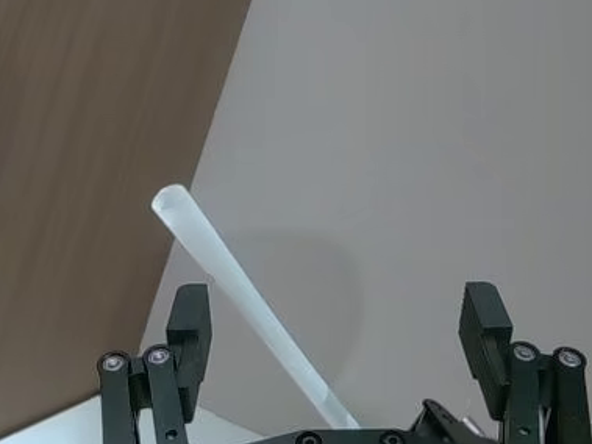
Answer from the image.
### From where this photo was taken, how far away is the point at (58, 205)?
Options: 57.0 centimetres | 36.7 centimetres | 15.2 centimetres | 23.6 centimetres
57.0 centimetres

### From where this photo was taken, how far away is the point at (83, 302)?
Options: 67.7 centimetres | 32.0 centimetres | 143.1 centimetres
67.7 centimetres

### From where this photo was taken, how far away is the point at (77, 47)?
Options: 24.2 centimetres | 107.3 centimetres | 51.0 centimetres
51.0 centimetres

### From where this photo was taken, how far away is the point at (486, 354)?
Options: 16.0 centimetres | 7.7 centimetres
16.0 centimetres

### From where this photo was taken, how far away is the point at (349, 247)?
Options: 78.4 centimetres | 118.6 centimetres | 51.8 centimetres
78.4 centimetres

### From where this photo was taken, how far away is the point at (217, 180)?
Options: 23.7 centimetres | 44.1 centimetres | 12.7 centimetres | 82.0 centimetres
82.0 centimetres

